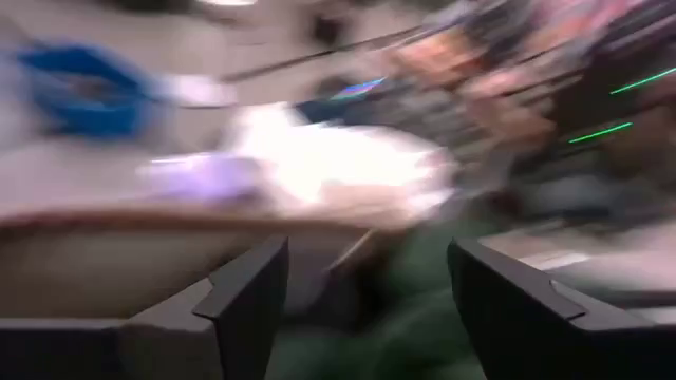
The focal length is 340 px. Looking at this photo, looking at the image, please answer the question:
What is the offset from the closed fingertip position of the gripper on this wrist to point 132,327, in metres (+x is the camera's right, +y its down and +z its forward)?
(-0.034, -0.004, -0.071)

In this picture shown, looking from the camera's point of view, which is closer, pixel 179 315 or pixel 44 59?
pixel 179 315

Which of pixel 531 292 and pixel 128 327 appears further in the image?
pixel 531 292

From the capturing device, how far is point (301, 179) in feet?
1.40

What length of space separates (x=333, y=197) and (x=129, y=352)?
0.40m

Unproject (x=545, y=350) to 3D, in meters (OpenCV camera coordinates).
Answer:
(0.038, 0.029, 0.062)

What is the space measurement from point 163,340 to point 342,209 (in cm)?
38.5

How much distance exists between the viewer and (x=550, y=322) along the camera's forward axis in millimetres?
61

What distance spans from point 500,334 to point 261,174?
1.217 ft

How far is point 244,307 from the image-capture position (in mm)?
70

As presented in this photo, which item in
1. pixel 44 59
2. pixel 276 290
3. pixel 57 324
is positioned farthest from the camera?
pixel 44 59

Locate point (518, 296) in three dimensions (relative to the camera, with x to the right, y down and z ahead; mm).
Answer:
(36, 21, 70)

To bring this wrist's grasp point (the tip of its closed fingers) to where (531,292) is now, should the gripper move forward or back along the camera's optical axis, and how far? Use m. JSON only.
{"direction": "back", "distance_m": 0.042}

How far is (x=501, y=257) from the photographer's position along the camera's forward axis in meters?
0.09

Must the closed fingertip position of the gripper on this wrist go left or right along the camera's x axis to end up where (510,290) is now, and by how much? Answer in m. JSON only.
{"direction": "right", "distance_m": 0.026}

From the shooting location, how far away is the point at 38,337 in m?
0.04

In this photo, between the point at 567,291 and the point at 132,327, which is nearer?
the point at 132,327

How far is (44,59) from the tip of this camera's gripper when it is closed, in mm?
687

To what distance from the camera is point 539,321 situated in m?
0.06

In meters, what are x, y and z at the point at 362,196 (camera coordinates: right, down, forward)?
(0.029, 0.005, 0.456)

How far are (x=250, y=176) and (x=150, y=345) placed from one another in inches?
15.08

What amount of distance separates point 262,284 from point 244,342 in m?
0.01

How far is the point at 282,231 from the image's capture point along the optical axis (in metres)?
0.36

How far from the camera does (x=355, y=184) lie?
46.3 cm

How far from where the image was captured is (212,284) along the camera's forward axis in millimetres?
71

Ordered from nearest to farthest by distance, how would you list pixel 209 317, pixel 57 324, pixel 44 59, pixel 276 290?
pixel 57 324
pixel 209 317
pixel 276 290
pixel 44 59

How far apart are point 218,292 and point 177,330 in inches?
0.71
